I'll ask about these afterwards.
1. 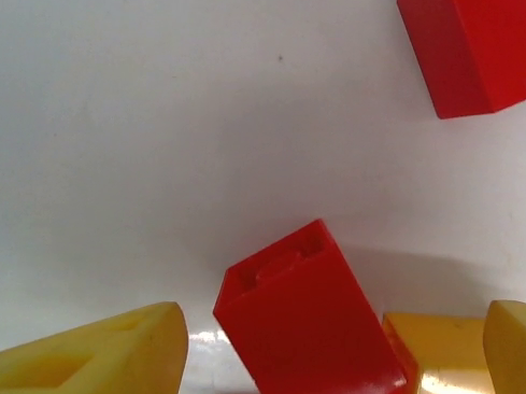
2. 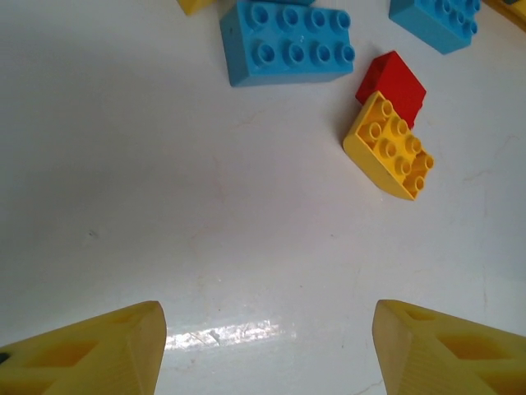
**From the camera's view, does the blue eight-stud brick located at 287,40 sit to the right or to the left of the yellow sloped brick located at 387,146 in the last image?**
left

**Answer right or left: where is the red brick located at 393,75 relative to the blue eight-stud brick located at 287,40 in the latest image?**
right

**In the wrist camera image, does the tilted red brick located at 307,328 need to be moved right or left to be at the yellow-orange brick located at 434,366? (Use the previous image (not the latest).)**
right

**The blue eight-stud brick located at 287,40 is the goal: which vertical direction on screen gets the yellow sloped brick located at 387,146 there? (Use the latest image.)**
up

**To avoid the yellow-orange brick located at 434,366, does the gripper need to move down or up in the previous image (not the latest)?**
up

